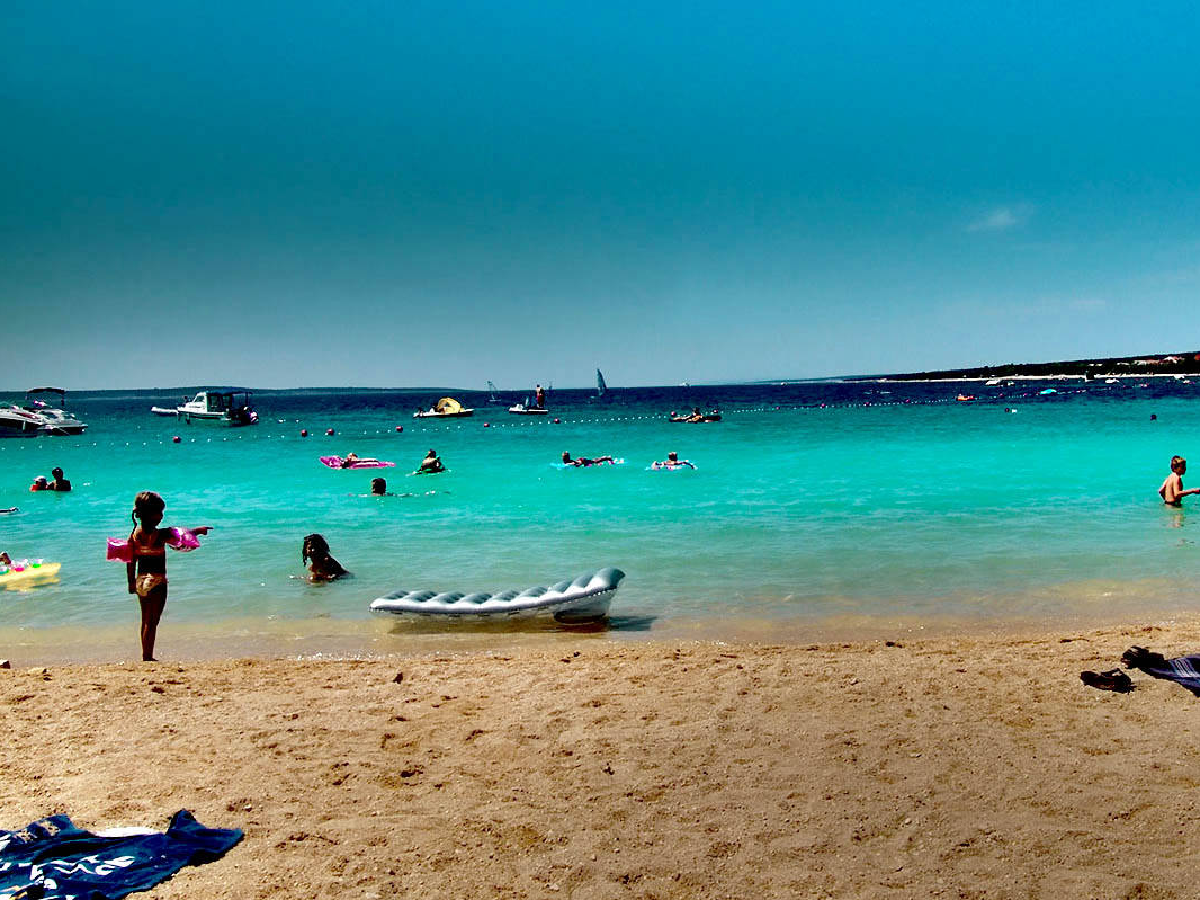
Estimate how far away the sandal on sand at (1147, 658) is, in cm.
703.5
